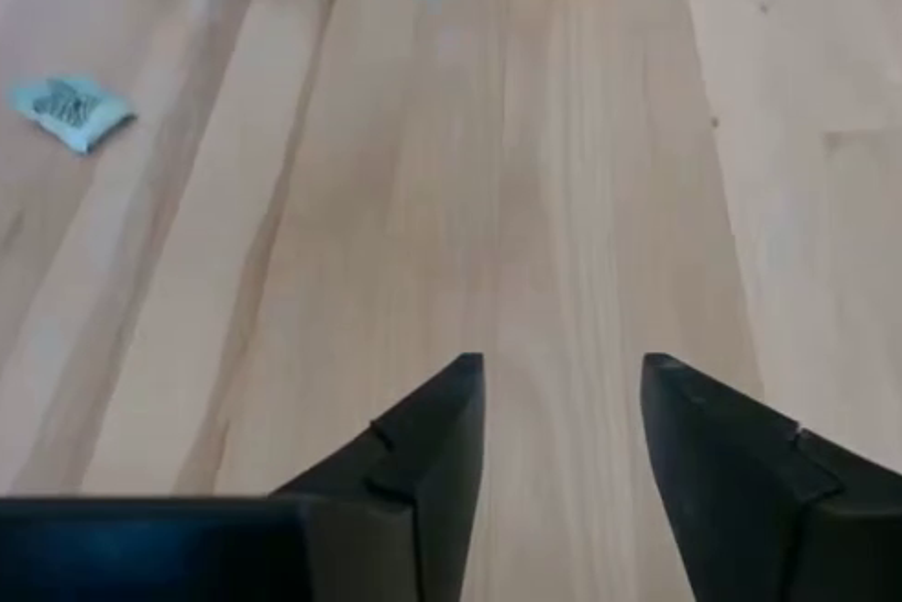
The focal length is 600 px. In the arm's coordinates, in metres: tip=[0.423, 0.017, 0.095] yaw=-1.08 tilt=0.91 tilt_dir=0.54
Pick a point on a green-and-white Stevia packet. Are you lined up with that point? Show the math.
Green-and-white Stevia packet: pixel (66, 103)
Going straight down, the gripper lands at: (555, 490)
Gap right in the image ≈ -0.229 m
Gap up in the image ≈ 0.178 m
Image right, in the arm's axes = (cos(yaw), sin(yaw)) = (cos(-1.08), sin(-1.08)) = (0.471, -0.882)
Image up, in the arm's axes = (-sin(yaw), cos(yaw)) = (0.882, 0.471)
Move = gap right × image right + gap up × image up = -0.229 × (0.471, -0.882) + 0.178 × (0.882, 0.471) = (0.049, 0.286) m
New position = tip + move = (0.423, 0.017) + (0.049, 0.286) = (0.472, 0.303) m
Length of the move = √(0.049² + 0.286²) = 0.290 m
Lined up (within 0.02 m)? 0.290 ≥ 0.02, so no
